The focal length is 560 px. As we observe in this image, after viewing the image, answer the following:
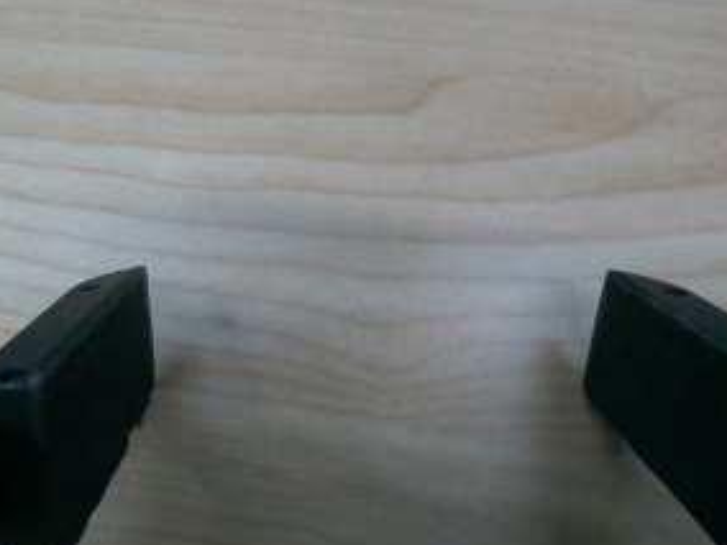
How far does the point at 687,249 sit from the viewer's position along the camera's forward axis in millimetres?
120

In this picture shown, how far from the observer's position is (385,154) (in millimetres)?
126

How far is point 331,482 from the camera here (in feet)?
0.315

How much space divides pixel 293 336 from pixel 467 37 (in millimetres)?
91

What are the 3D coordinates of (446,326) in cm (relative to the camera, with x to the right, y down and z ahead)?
(1.6, 1.0, 10.9)

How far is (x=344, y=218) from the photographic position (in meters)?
0.118

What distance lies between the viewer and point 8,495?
0.059 meters

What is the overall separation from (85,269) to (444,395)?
0.075 meters

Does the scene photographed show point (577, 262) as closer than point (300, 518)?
No

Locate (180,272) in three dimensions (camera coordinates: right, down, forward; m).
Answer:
(-0.037, 0.000, 0.110)

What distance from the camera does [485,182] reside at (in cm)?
12.4

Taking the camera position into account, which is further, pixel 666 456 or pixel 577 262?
pixel 577 262

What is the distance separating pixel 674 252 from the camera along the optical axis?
4.71 inches

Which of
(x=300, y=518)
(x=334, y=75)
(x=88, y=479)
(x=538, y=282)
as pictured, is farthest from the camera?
(x=334, y=75)

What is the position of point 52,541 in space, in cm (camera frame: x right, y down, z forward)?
(-3.6, 3.1, 6.1)

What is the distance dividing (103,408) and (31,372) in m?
0.016

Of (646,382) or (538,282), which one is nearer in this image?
(646,382)

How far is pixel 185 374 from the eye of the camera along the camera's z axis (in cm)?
10.2

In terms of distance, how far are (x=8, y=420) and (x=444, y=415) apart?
70 mm

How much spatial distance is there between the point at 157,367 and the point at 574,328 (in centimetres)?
8.0

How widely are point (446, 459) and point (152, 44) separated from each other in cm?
12.0

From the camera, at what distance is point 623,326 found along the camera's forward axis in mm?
86

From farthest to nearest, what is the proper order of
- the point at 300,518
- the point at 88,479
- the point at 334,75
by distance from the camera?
the point at 334,75, the point at 300,518, the point at 88,479
